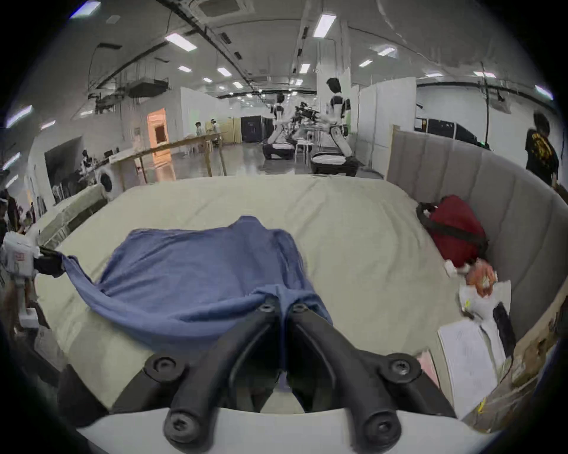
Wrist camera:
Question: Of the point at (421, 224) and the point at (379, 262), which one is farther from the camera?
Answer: the point at (421, 224)

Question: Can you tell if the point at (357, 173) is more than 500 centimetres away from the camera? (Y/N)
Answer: N

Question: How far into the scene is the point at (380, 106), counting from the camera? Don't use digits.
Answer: two hundred twelve centimetres

